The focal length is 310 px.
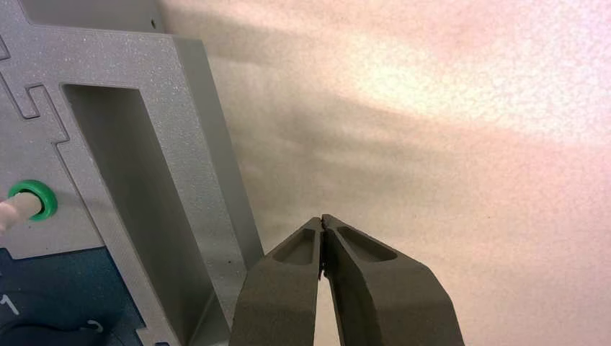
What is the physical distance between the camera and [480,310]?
0.217 meters

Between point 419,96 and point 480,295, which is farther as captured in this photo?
point 480,295

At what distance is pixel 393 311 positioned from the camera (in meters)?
0.070

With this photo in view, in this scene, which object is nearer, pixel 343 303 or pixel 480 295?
pixel 343 303

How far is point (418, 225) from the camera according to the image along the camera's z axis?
0.198 meters

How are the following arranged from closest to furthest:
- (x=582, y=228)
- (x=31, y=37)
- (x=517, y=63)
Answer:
(x=31, y=37)
(x=517, y=63)
(x=582, y=228)

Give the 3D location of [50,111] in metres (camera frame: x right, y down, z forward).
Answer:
(-0.077, -0.018, 0.092)

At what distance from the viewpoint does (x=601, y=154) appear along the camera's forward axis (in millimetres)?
174

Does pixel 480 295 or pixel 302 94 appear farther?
pixel 480 295

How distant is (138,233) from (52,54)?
2.43 inches

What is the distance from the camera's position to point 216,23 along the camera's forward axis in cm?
16.4

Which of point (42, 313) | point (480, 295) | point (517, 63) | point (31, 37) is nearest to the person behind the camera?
point (31, 37)

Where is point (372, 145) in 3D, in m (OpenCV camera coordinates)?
(0.041, -0.015, 0.181)

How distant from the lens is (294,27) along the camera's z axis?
0.162m

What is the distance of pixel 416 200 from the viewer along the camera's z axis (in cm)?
19.1

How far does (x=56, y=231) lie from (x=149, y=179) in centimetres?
3.4

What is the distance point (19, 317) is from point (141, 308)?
5.2 cm

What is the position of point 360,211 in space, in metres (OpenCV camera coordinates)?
(0.036, 0.026, 0.197)

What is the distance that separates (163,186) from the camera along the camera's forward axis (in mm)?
125

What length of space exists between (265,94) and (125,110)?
0.082m

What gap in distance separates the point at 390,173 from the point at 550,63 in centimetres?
10.0

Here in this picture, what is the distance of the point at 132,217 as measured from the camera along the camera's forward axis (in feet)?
0.356

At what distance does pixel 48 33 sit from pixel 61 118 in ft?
0.078
